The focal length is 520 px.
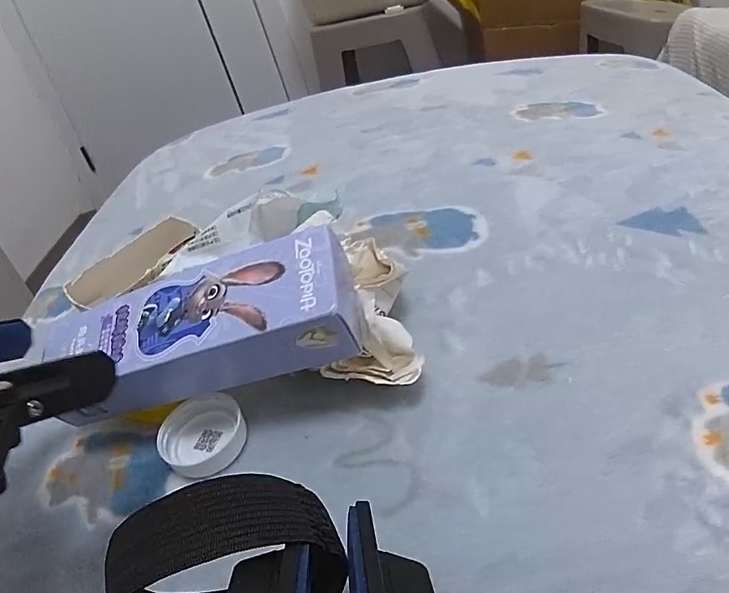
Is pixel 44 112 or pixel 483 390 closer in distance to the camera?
pixel 483 390

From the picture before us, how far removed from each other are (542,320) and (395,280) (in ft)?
0.226

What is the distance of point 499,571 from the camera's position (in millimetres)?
140

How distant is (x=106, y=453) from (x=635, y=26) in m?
0.967

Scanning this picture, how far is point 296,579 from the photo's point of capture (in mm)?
82

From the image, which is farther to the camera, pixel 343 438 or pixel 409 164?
pixel 409 164

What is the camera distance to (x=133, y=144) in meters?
1.634

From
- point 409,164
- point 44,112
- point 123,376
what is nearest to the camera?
point 123,376

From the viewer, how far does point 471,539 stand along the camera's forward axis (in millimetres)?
151

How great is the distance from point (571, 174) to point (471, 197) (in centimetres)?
7.6

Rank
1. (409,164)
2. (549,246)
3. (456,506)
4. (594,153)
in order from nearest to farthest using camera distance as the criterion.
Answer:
(456,506)
(549,246)
(594,153)
(409,164)

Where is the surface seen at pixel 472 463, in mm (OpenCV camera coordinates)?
(39, 58, 175)

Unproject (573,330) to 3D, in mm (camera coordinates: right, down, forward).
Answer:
(93, 12, 216)

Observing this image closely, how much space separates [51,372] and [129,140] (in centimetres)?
174.7

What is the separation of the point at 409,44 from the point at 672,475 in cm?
114.6

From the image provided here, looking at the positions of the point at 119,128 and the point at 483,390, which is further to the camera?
the point at 119,128

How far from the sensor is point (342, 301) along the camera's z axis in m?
0.181

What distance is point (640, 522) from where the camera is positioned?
0.459ft

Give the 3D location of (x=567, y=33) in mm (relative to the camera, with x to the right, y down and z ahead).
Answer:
(474, -633, 1033)

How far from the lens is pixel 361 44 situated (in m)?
1.109

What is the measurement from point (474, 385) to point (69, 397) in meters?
0.151

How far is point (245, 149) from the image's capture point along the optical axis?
1.687ft

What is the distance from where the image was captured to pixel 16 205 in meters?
1.423
